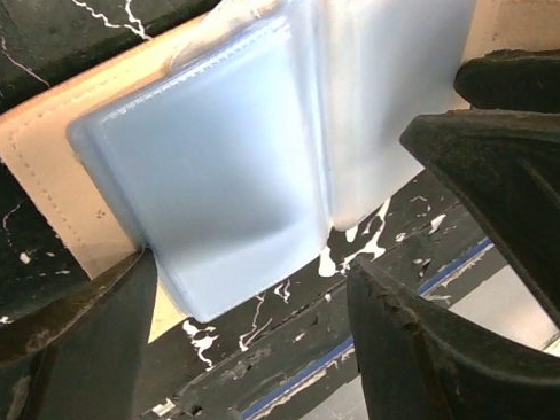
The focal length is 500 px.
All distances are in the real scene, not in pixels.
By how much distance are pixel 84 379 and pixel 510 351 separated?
6.9 cm

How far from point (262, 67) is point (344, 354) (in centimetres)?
21.8

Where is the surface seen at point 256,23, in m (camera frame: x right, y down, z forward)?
(-0.006, -0.046, 0.120)

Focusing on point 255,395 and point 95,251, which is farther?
point 255,395

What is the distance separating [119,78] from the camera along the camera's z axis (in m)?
0.11

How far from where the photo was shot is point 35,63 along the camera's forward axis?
0.10 meters

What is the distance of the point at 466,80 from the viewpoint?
0.18 meters

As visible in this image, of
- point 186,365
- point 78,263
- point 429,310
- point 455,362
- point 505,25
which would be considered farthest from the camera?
point 186,365

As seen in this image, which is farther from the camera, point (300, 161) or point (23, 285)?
point (300, 161)

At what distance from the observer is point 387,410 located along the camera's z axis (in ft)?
0.32

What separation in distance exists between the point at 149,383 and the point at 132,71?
0.464 ft

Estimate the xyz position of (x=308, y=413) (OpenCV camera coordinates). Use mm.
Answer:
(18, 136, 334)

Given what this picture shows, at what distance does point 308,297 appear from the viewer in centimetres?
23.7

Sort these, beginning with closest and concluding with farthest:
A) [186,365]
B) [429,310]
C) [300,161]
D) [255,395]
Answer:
1. [429,310]
2. [300,161]
3. [186,365]
4. [255,395]

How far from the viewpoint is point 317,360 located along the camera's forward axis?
0.29 m

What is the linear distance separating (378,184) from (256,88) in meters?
0.08

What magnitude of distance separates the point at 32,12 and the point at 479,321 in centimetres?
42.8

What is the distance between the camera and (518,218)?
5.71 inches

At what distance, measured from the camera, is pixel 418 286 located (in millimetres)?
308

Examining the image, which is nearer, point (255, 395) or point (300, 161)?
point (300, 161)

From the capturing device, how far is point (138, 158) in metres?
0.12

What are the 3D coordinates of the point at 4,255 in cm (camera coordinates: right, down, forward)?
(-7.2, 1.2, 12.5)

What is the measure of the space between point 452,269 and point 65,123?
10.78 inches
